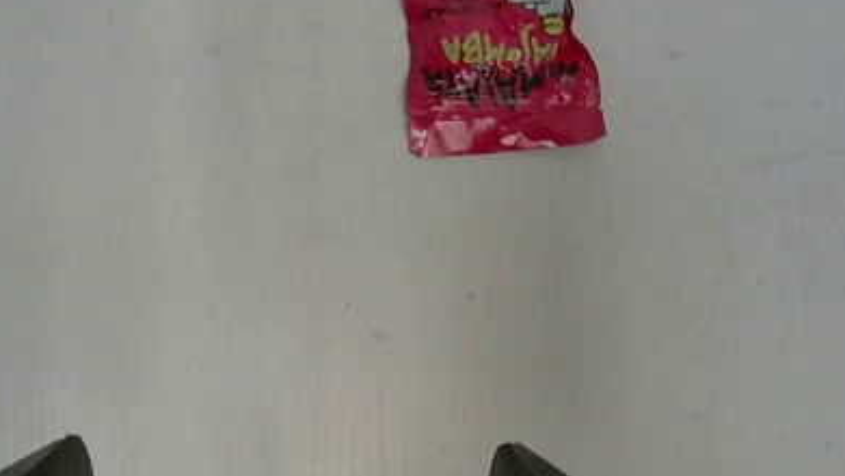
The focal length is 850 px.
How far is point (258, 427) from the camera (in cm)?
36.3
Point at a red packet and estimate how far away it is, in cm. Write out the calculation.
Position in the image: (504, 78)
Endpoints: (410, 40), (571, 31)
Apparent size = sqrt((571 - 410)**2 + (40 - 31)**2) = 161 px
True size ~ 7.2 cm
Distance = focal length * true size / apparent size = 850 * 7.2 / 161 = 38.0 cm
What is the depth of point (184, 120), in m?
0.366
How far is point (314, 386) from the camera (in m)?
0.366
